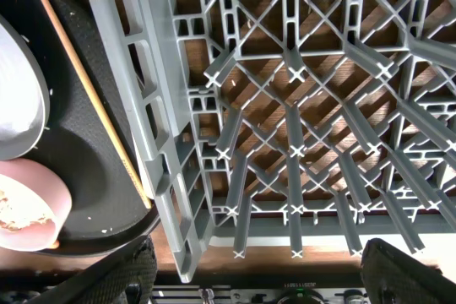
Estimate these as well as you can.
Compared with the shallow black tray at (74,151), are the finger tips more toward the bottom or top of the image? bottom
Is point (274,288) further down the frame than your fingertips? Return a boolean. true
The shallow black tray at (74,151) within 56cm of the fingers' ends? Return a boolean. true
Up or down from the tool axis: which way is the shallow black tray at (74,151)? down
